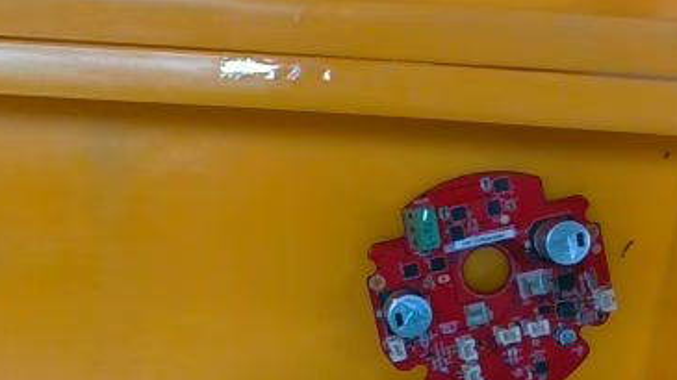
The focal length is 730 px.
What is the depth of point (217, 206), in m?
0.281
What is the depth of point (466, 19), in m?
0.201
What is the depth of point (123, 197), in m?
0.280
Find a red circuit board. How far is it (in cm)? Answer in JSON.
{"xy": [486, 286], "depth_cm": 28.3}
